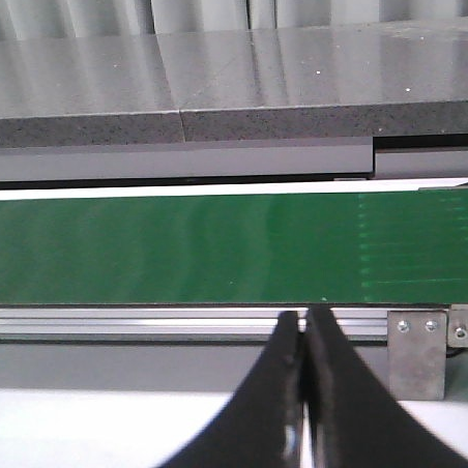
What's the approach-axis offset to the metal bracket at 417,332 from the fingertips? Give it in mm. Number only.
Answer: 156
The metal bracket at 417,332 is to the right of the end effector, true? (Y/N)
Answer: Y.
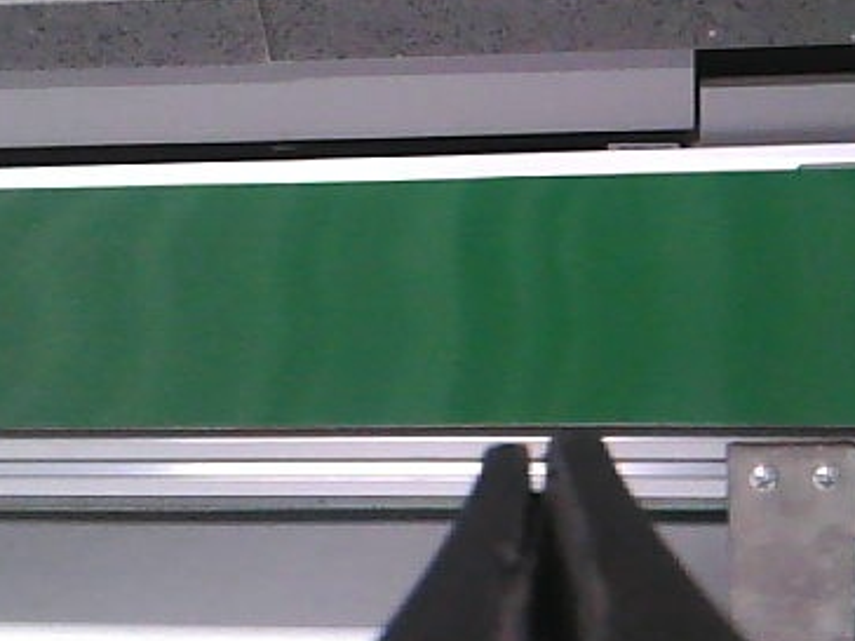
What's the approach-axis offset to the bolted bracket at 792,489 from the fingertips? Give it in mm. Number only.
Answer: 156
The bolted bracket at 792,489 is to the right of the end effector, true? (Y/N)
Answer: Y.
